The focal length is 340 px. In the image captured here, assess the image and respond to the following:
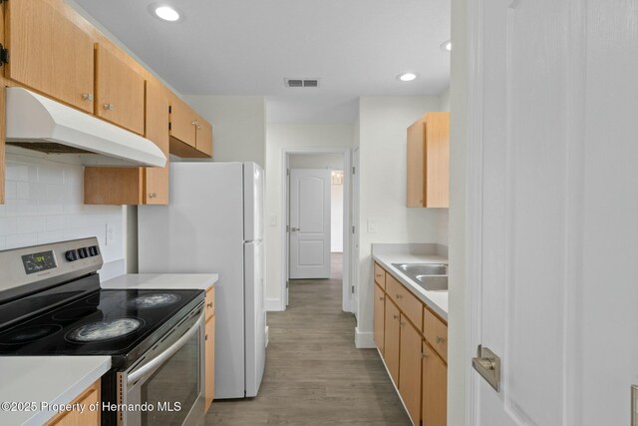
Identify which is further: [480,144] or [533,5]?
[480,144]

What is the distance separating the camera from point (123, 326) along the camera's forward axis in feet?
4.36

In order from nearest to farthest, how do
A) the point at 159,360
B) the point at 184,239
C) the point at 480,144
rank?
the point at 480,144, the point at 159,360, the point at 184,239

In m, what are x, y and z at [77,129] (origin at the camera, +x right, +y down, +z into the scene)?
(-0.80, -0.28, 1.12)

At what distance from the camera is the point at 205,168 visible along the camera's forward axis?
2320 mm

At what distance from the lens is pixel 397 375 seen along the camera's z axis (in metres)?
2.28

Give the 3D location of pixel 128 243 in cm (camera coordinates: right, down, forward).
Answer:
(-132, 21, 232)

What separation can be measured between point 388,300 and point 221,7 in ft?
7.22

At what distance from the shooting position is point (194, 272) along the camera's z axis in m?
2.31

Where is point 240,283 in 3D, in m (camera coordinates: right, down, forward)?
(-0.54, 0.49, 2.32)

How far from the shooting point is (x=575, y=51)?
21.9 inches

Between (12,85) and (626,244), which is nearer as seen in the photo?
(626,244)

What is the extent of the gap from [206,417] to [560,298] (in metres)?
2.30

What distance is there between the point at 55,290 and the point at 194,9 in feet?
5.16

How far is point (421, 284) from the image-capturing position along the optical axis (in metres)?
1.91

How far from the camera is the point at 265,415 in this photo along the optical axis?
7.19 ft

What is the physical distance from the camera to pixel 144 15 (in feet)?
6.14

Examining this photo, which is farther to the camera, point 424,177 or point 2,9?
point 424,177

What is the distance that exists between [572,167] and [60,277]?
1.96 meters

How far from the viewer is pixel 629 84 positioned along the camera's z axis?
0.46 meters

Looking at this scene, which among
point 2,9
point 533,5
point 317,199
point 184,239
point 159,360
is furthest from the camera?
point 317,199

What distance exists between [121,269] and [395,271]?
184cm

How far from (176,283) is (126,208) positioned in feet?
2.29
